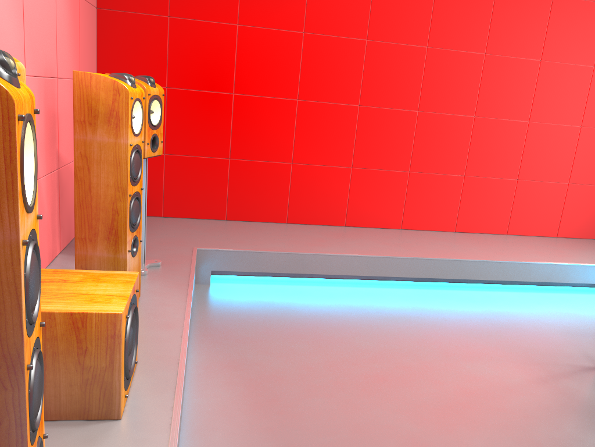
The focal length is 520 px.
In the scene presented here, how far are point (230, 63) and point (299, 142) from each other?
0.80 meters

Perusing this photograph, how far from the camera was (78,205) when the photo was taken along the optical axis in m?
2.20

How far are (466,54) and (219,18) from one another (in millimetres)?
1976

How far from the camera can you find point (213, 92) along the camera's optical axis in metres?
3.92

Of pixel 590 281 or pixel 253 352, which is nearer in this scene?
pixel 253 352

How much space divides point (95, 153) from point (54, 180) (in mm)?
880

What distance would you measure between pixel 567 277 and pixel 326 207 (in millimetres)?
1924

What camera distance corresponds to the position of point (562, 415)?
2315 mm

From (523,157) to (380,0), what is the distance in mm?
1812

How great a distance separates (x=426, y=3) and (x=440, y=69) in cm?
51

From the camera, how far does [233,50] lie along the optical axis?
3.87m

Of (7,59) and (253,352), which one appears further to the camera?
(253,352)

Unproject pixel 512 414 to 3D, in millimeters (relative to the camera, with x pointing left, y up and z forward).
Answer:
(-951, -845, 2282)

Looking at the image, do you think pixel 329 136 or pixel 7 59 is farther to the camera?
pixel 329 136

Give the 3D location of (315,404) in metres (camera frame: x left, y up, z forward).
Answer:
(-0.08, -0.78, 2.22)

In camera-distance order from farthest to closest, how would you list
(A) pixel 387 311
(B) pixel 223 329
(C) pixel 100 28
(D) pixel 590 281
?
(D) pixel 590 281 > (C) pixel 100 28 > (A) pixel 387 311 > (B) pixel 223 329

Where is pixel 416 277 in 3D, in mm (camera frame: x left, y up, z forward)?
(-908, -413, 3918)

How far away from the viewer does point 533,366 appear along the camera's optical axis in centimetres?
274

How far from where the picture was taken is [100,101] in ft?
6.88

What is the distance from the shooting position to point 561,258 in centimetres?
399

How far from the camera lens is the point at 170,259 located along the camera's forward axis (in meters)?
3.13

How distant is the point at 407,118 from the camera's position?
421 cm

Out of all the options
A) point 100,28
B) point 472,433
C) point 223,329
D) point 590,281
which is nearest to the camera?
point 472,433
